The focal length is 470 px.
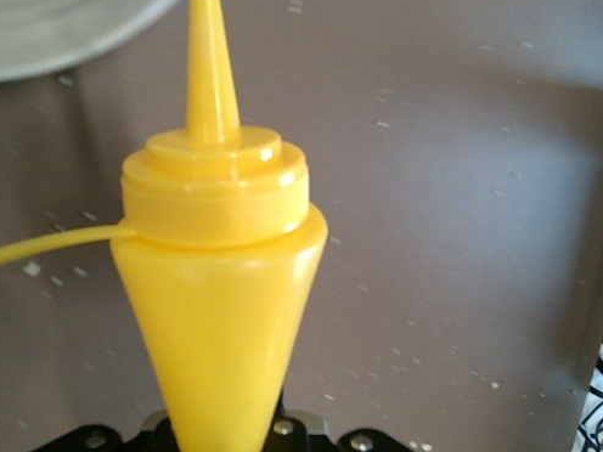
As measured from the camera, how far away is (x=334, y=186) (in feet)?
0.825

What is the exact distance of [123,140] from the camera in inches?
7.52

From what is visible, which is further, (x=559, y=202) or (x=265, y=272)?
(x=559, y=202)

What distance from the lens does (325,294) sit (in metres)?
0.274

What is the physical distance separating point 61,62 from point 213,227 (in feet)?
0.329

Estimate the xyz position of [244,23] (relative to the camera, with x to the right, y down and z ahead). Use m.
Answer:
(-0.024, -0.087, 0.199)

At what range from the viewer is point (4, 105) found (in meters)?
0.166

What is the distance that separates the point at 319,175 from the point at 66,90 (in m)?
0.124

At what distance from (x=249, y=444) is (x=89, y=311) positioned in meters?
0.133

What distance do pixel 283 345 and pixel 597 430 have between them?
1.941ft

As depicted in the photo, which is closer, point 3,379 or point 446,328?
point 3,379

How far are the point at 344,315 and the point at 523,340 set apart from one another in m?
0.197

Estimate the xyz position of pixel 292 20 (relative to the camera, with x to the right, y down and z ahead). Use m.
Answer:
(-0.004, -0.092, 0.209)

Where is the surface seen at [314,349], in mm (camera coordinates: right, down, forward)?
(7, 74, 285)

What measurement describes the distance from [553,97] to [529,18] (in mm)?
60

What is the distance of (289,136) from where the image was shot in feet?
0.748

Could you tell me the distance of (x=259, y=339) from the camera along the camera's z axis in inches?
3.93

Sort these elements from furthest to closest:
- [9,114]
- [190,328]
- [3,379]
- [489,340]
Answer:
[489,340] → [3,379] → [9,114] → [190,328]

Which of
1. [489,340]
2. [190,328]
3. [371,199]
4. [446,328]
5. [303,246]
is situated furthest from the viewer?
[489,340]

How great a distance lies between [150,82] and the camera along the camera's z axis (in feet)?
0.619

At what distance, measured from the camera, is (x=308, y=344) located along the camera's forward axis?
281 millimetres

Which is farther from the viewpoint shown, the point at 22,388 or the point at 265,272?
the point at 22,388

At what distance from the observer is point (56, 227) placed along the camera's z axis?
189mm
